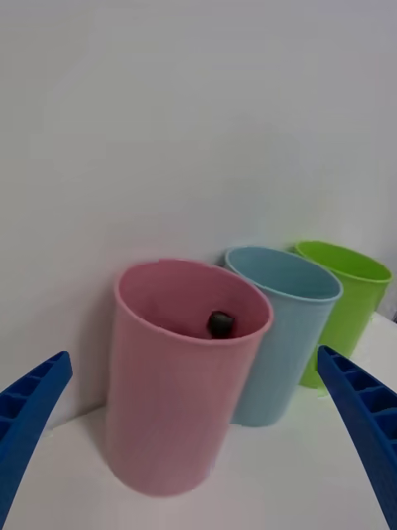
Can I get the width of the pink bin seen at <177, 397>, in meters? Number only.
0.141
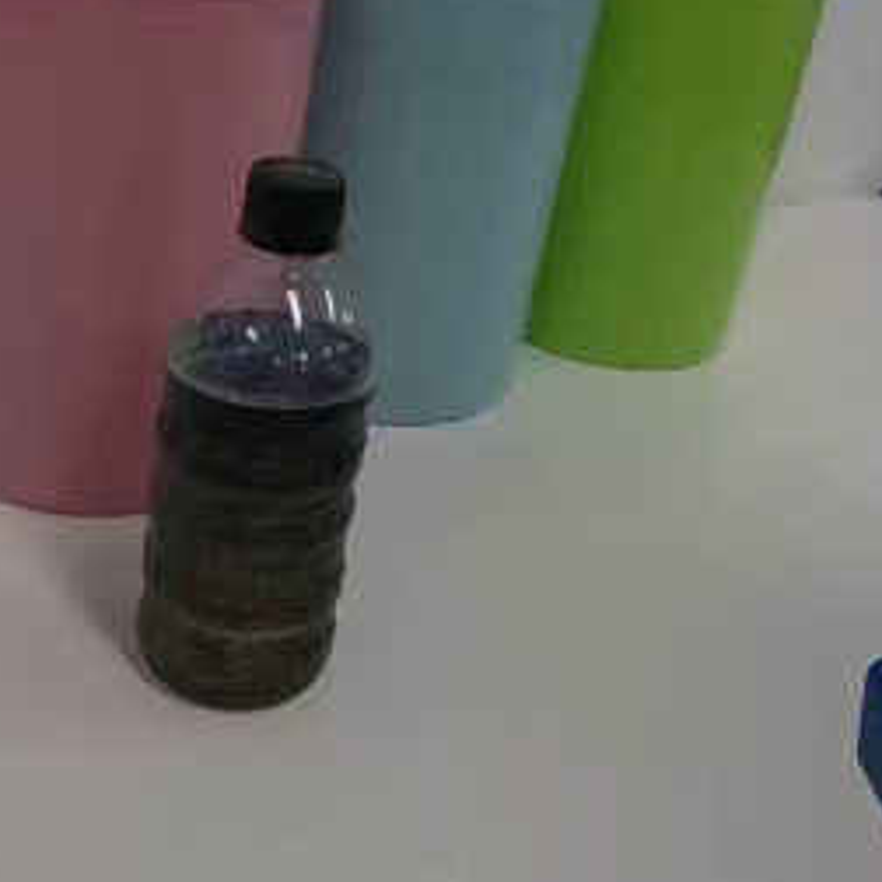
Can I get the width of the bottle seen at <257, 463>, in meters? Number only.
0.067
